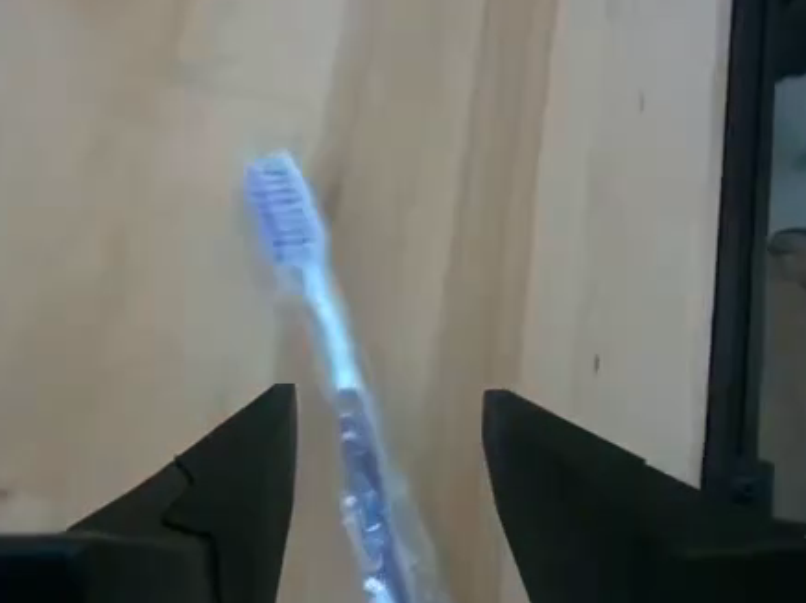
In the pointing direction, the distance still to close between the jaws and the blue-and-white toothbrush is 2.9 centimeters.
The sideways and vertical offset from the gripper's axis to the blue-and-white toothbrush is 0.5 centimeters to the right and 5.9 centimeters down.
